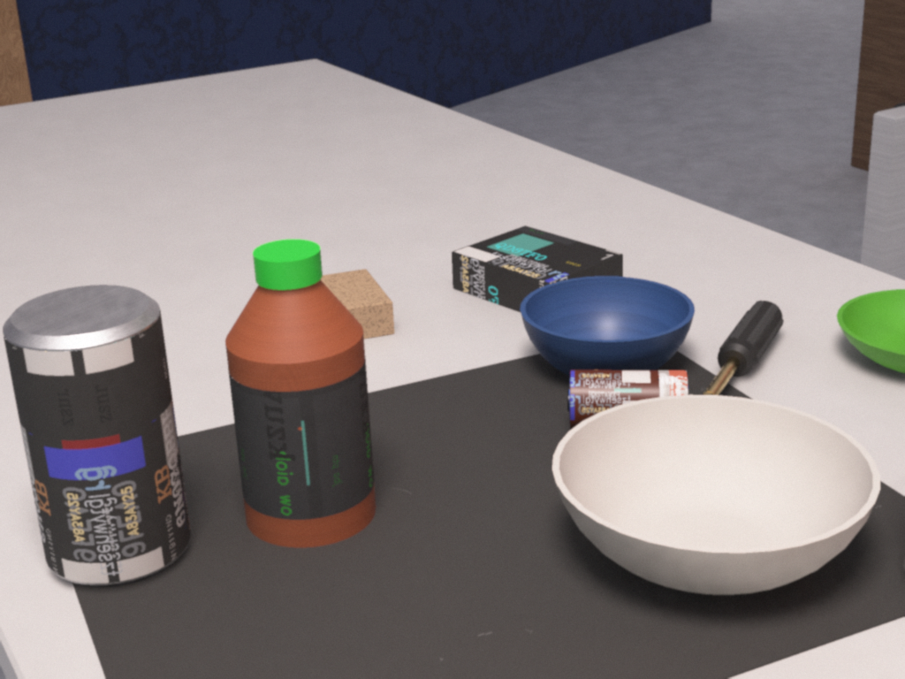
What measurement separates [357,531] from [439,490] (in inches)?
2.12

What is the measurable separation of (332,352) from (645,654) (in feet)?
0.61

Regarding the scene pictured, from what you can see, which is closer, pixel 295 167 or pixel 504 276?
pixel 504 276

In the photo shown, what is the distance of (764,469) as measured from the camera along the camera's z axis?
24.88 inches

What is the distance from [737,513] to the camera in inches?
24.48

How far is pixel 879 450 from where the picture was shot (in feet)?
2.24

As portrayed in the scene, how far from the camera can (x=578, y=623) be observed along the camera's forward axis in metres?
0.56

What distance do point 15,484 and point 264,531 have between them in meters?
0.15

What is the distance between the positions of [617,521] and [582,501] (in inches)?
0.85

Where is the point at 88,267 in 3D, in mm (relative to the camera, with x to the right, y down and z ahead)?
(-268, -53, 982)

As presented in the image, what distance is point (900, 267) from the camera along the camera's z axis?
1910 millimetres

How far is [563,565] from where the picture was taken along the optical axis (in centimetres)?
59.5

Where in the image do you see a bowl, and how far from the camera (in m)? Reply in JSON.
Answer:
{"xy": [715, 491], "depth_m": 0.635}

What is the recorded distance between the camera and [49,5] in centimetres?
307.9

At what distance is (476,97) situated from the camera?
4385 mm

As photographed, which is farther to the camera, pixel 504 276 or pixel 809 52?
pixel 809 52

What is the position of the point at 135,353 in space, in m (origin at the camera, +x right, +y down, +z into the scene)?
(-0.133, 0.006, 0.557)

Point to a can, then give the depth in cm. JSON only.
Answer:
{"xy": [99, 432], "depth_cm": 55.9}

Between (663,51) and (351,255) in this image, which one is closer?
(351,255)
